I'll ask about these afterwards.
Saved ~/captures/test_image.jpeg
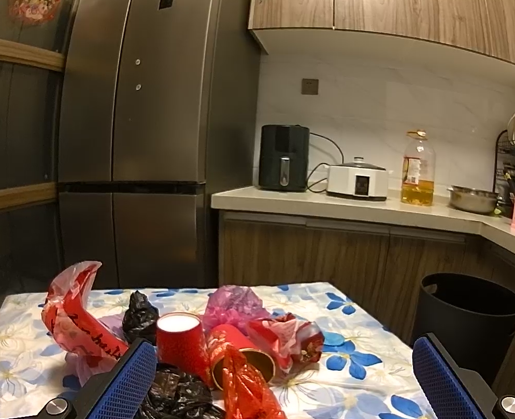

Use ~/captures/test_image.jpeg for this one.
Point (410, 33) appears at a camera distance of 108.7 centimeters.
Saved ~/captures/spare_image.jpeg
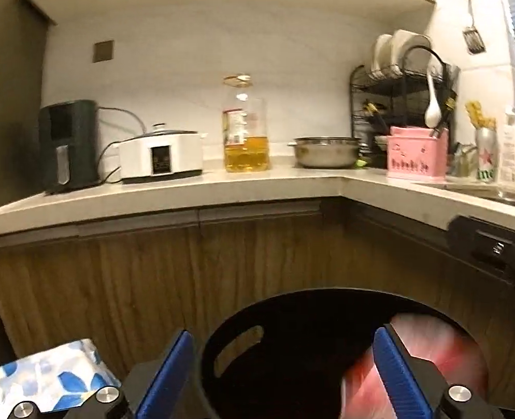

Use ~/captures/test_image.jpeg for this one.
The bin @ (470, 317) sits 40.0 centimeters from the camera.
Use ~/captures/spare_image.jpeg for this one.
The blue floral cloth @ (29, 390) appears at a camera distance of 25.2 centimeters.
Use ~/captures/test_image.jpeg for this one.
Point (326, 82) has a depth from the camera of 155.0 centimeters.
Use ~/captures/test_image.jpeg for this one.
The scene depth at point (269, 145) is 141.1 centimeters.
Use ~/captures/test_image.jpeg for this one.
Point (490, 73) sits 118.8 centimeters from the camera.
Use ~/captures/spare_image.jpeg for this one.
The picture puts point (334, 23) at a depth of 124.5 centimeters.
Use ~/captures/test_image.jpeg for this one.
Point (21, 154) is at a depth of 108.8 centimeters.
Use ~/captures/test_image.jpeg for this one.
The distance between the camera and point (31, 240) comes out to 114.6 centimeters.
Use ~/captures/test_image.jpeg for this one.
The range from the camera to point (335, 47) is 139.1 centimeters.
